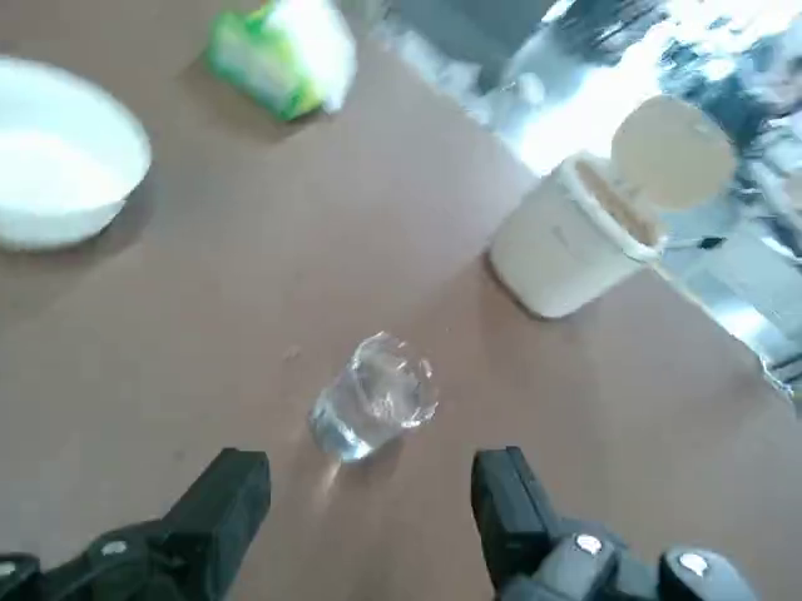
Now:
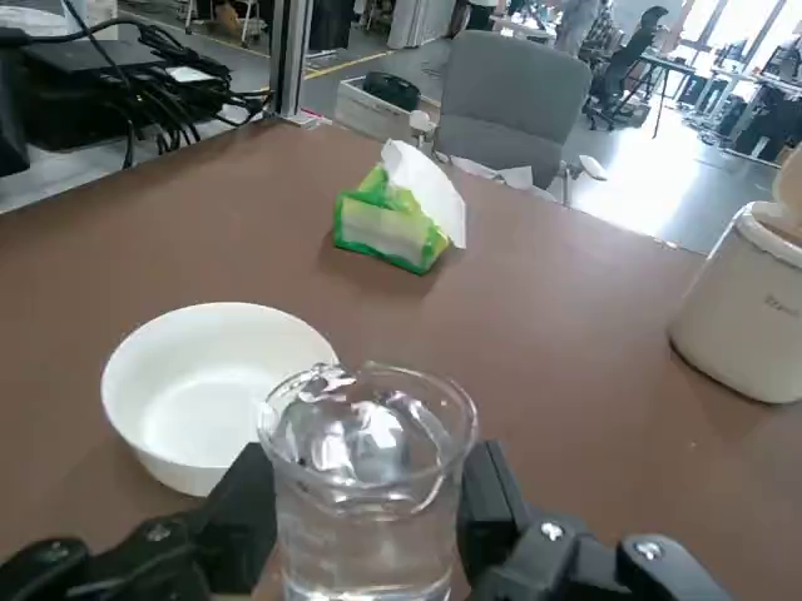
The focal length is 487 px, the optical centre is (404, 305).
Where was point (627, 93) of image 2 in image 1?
[615, 28]
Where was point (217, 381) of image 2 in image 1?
[24, 147]
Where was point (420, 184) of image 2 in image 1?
[305, 31]
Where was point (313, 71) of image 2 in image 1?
out of view
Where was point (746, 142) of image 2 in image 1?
hidden
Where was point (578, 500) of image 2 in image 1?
[332, 336]
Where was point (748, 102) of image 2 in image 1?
[713, 80]
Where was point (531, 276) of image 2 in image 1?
[393, 159]
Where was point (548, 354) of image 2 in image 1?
[370, 227]
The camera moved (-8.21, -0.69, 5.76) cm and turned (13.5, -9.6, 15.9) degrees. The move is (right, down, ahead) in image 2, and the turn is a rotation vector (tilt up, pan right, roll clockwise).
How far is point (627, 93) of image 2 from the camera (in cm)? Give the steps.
Same point in image 1: (615, 28)
Lens distortion: small
With the camera's turn undone = (615, 28) rotated by (-13.5, 9.6, -15.9) degrees = (620, 95)
Shift in x = 620 − 627 = -7 px, too small to triangulate
Depth by eye ≈ 519.8 cm
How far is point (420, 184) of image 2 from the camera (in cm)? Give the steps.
Same point in image 1: (305, 31)
Lens distortion: small
With the camera's turn undone = (305, 31) rotated by (-13.5, 9.6, -15.9) degrees = (344, 192)
Shift in x = 344 − 420 = -76 px
Pixels from centre = 344 − 404 = -60 px
Depth = (focal length × move right − pixels from centre × move ahead) / shift = (487 × (-8.21) − (-60) × 5.76) / (-76) = (-3998.27 − (-345.6)) / (-76) = -3652.67 / (-76) = 48.1 cm
